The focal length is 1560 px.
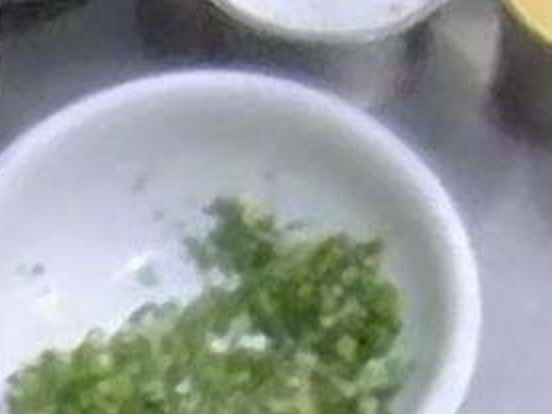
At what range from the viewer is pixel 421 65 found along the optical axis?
82.5cm

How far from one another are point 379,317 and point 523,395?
3.50 inches

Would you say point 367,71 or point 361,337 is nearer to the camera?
point 361,337

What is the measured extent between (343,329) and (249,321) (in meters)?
0.046

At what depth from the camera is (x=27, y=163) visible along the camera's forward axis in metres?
0.766

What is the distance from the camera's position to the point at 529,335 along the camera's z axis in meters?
0.785

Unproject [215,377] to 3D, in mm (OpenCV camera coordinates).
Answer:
(-29, 80, 732)

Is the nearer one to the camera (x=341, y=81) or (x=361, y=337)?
(x=361, y=337)

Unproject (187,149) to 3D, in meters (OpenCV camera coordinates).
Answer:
(-0.045, -0.029, 0.789)

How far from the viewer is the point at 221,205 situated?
0.791 m

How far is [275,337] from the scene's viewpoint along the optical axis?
2.441 ft

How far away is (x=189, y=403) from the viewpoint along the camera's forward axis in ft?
2.371

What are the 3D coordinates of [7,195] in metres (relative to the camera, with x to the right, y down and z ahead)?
(-0.131, -0.006, 0.756)

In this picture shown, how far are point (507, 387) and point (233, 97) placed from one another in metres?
0.199

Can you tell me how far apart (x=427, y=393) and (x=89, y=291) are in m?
0.178

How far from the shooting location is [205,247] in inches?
30.87

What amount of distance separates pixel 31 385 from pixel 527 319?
250 millimetres

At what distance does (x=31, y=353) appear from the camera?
2.430 feet

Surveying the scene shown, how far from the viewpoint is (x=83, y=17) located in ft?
2.852

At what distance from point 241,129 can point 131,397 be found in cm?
14.5
